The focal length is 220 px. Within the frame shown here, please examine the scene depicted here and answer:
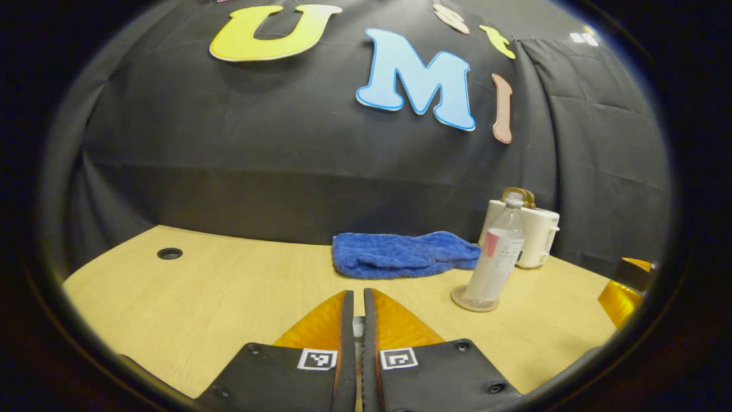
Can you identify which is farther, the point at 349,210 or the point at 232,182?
the point at 349,210

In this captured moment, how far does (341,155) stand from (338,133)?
59 mm

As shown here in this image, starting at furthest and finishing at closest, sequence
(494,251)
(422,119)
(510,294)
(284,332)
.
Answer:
(422,119)
(510,294)
(494,251)
(284,332)

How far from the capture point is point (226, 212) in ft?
1.385

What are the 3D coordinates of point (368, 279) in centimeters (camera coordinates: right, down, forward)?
(0.5, 15.6, 37.5)

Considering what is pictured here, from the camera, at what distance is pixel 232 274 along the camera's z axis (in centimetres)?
29.2

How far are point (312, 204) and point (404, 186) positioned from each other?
0.782ft

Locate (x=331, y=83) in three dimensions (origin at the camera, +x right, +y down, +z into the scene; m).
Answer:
(-0.079, -0.334, 0.425)

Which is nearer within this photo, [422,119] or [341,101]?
[341,101]

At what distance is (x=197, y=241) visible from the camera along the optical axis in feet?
1.219

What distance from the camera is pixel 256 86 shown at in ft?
1.222

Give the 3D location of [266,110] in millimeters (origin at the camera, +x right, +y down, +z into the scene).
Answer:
(-223, -245, 395)

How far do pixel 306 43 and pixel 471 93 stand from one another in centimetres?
53.6

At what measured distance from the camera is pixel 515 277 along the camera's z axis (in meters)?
0.390

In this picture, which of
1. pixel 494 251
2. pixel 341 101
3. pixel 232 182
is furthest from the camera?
pixel 341 101

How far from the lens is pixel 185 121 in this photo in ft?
1.074

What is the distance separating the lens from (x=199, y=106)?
1.088ft

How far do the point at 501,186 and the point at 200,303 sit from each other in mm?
895

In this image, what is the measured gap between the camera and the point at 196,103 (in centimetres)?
32.7

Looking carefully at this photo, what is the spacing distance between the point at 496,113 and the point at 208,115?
898 mm

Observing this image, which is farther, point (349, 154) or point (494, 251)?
point (349, 154)

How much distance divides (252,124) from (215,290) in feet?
1.272

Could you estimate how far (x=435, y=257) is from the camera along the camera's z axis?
1.463ft
